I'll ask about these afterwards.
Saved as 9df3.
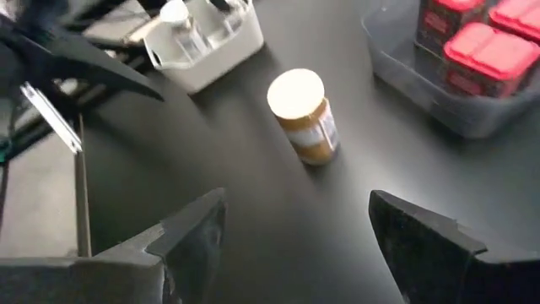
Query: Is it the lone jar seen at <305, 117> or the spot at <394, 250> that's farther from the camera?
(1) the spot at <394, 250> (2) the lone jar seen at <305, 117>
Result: (2)
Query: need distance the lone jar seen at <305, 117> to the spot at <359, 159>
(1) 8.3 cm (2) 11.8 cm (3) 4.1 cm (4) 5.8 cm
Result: (2)
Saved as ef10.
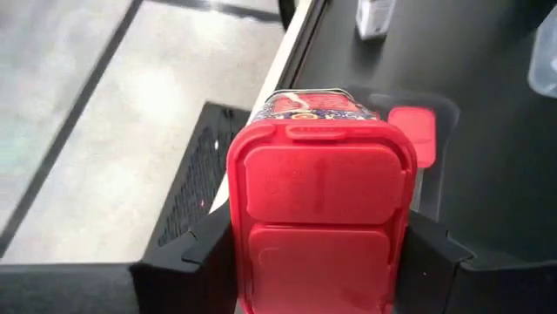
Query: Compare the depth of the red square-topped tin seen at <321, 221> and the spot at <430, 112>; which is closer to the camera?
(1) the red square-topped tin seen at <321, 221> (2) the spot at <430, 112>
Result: (1)
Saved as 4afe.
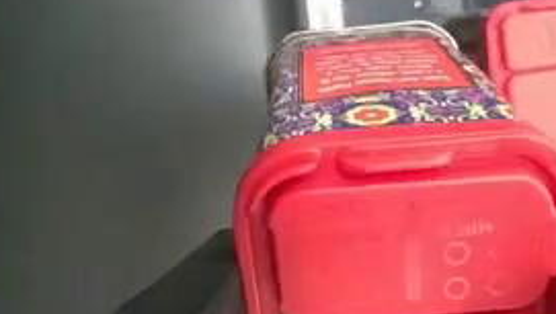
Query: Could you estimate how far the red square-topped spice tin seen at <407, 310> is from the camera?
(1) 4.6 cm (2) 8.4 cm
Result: (2)
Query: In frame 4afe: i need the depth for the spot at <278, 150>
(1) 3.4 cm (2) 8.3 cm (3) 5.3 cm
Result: (2)
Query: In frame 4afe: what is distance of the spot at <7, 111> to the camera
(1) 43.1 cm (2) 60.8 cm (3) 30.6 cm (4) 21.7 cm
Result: (3)
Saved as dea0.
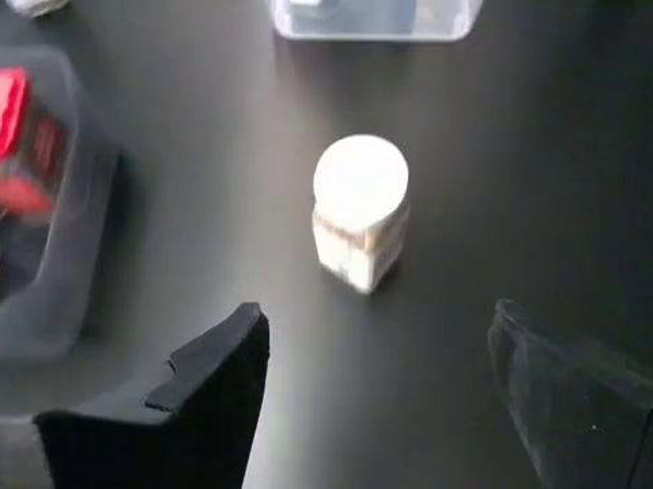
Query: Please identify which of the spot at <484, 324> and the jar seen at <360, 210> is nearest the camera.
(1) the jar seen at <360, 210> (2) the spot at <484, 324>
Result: (1)
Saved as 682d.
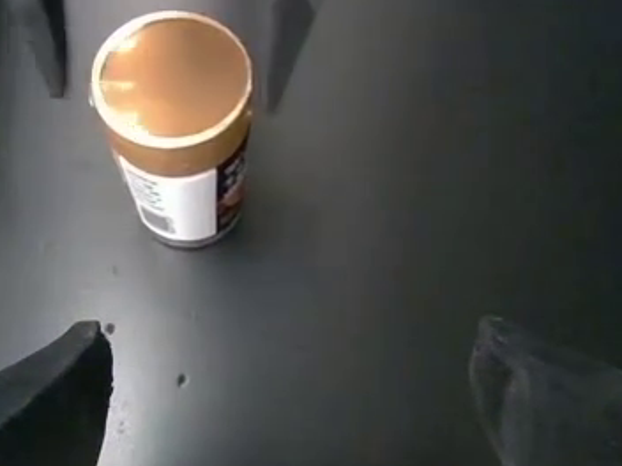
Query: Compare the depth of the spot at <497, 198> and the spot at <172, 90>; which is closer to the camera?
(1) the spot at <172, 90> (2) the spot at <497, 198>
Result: (1)
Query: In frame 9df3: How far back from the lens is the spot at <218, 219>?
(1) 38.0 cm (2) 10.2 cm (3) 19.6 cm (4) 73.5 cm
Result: (2)
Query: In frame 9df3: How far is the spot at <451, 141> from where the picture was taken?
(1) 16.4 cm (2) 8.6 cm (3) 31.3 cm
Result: (3)
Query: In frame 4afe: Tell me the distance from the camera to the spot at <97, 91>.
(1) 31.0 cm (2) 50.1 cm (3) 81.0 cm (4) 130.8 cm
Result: (1)
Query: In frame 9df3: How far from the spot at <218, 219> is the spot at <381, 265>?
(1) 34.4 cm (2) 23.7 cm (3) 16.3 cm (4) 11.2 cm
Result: (2)
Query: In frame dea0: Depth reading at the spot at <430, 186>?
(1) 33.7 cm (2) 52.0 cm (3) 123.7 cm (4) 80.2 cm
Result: (1)
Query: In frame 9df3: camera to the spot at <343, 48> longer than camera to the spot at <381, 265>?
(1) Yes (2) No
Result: (1)
